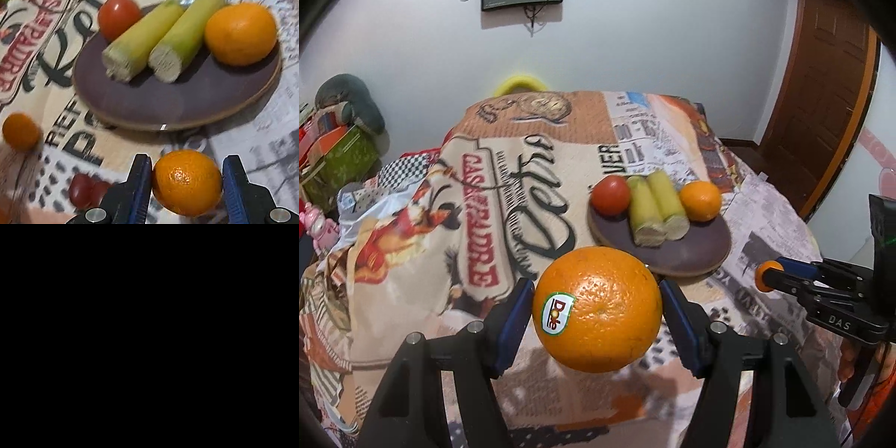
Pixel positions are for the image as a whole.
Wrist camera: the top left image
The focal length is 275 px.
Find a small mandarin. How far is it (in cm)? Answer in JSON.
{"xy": [188, 182], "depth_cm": 10.8}
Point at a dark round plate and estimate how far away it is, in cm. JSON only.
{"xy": [148, 106], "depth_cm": 21.8}
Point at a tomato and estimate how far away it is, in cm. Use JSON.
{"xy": [119, 18], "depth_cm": 25.8}
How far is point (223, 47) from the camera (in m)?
0.21
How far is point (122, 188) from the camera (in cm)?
9.2
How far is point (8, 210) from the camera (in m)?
0.18
